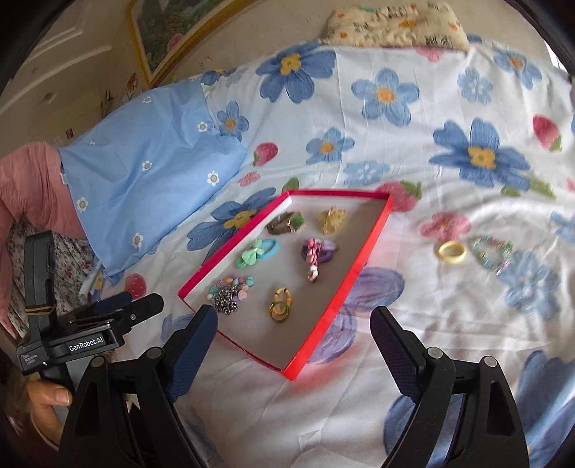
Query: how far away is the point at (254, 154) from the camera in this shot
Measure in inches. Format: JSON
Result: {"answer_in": 29.5}
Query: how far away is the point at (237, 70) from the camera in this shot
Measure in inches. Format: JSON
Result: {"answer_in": 27.3}
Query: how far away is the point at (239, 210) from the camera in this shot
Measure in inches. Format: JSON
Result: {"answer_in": 21.3}
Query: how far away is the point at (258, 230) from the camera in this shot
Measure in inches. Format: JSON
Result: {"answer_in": 15.4}
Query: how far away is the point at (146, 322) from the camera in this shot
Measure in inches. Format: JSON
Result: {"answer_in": 13.5}
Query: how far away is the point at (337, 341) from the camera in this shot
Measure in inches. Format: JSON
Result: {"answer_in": 7.7}
